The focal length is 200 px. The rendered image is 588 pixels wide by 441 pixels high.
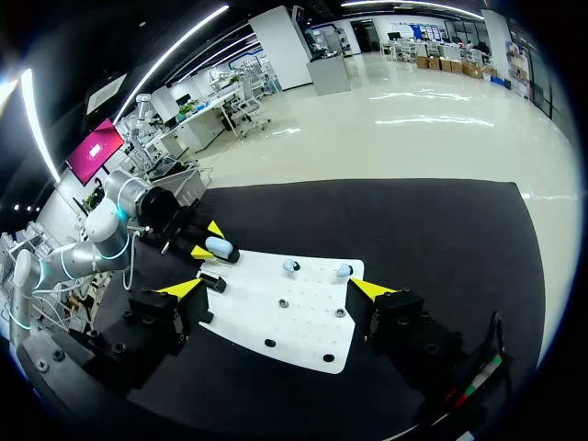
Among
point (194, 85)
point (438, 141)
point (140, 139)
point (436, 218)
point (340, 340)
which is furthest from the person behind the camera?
point (194, 85)

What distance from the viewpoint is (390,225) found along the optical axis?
271 millimetres

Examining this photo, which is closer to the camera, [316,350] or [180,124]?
[316,350]

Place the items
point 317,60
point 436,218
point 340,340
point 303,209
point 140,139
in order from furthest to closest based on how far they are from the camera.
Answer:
point 317,60
point 140,139
point 303,209
point 436,218
point 340,340

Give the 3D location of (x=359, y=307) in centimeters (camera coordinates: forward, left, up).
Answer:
(9.7, -4.4, -5.3)

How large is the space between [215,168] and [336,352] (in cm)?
287.5

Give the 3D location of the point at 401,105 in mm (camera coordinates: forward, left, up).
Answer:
(2034, -1667, 1540)

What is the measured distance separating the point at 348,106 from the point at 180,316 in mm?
3196

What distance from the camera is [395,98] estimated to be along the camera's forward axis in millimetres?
2230

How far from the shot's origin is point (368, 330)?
0.082 meters

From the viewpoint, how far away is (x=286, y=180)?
72.24 inches

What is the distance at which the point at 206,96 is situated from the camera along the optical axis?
13.639ft

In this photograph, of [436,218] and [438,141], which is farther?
[438,141]

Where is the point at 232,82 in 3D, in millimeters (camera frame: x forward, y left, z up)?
(3815, 1220, 3221)

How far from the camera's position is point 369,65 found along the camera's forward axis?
3.781 m

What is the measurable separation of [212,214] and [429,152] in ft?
5.875

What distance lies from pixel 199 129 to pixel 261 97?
2240 millimetres

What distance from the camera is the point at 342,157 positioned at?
1.747 metres

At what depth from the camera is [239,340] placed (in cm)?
23.7

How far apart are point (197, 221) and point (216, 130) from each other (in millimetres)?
4113

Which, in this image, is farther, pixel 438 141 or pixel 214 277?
pixel 438 141

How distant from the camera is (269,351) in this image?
21.3 centimetres

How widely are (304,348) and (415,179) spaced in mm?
342
